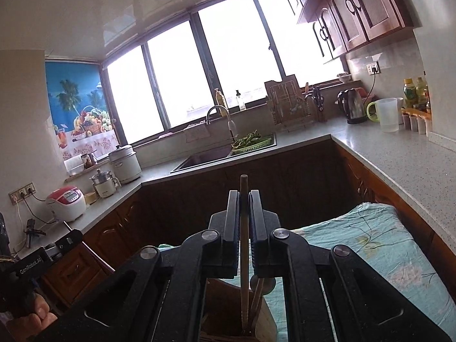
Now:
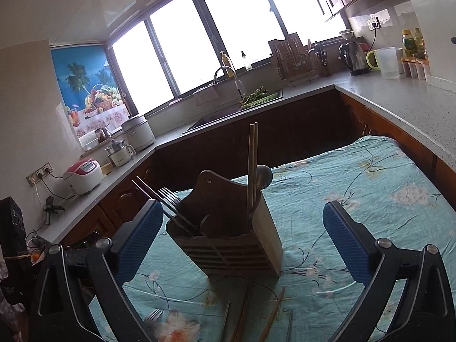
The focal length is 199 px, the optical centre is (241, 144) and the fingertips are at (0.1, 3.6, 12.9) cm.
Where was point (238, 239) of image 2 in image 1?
[239, 339]
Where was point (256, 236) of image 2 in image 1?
[258, 338]
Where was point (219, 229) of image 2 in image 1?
[219, 324]
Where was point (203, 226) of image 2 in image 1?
[203, 323]
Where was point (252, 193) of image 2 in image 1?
[254, 302]
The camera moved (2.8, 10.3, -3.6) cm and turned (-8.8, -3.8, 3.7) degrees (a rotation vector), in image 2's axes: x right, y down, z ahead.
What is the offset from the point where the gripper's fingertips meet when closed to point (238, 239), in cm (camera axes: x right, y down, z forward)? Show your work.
Same point in image 1: (239, 339)
Lens distortion: too large to triangulate
Depth by eye: about 23.8 cm
Right of the camera: about -0.4 cm
Down from the camera: about 12.5 cm
From the fingertips = (right, down, depth) - fingertips = (-0.4, 12.5, 23.8) - (0.1, 3.6, 12.9) = (-0.5, 8.9, 10.9) cm
Between the fingers? no
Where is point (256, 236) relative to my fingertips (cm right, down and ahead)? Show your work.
Same point in image 1: (258, 338)
Lens distortion: too large to triangulate
Depth by eye: about 22.6 cm
Right of the camera: about 1.9 cm
Down from the camera: about 11.3 cm
From the fingertips = (right, down, depth) - fingertips = (1.9, 11.3, 22.6) - (0.1, 3.6, 12.9) = (1.8, 7.7, 9.7) cm
Between the fingers? no
